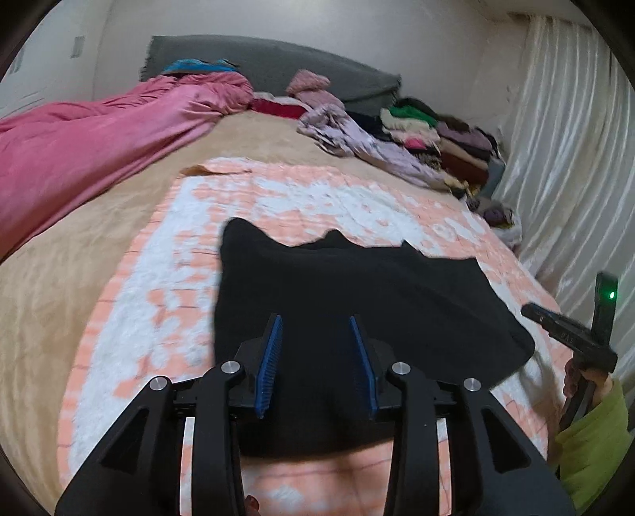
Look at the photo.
<question>Is the spot at pixel (319, 331) nearer than 10 cm to the camera or not?</question>
<answer>nope</answer>
<question>Is the spot at pixel (295, 277) nearer than 12 cm to the camera or not?</question>
<answer>nope</answer>
<question>Is the spot at pixel (320, 404) nearer than 30 cm to the camera or not?</question>
<answer>yep</answer>
<question>Is the spot at pixel (353, 397) nearer than 10 cm to the camera or not?</question>
<answer>nope</answer>
<question>Is the spot at pixel (329, 362) nearer than 10 cm to the camera or not?</question>
<answer>nope</answer>
<question>Is the spot at pixel (517, 313) nearer than 55 cm to the camera or not?</question>
<answer>yep</answer>
<question>Range to the spot at pixel (281, 214)?</question>
<answer>38.2 cm</answer>
